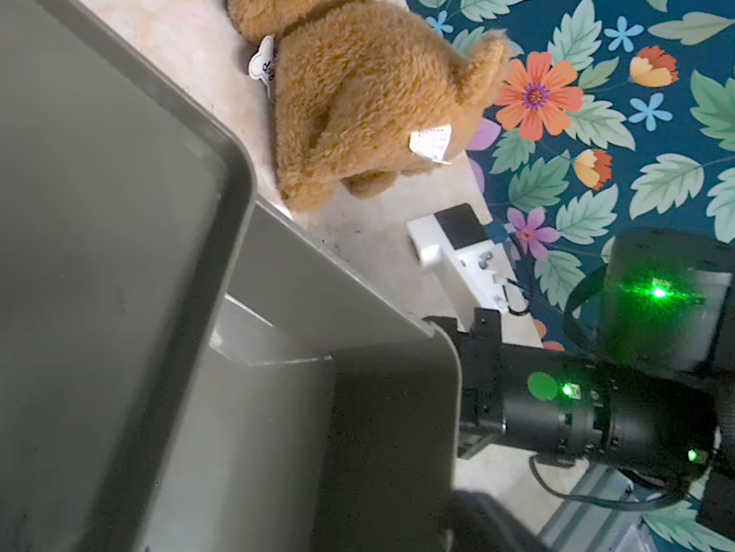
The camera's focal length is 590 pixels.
What distance is the spot at pixel (302, 388) from the camera at?
247 mm
What distance is the spot at pixel (709, 393) from the camera at?
368 mm
What distance is the spot at pixel (649, 352) from the camera at?
362 mm
What distance is the spot at pixel (277, 236) from the camera at?
184 mm
What distance is the spot at pixel (642, 199) from the camera at?
705 mm
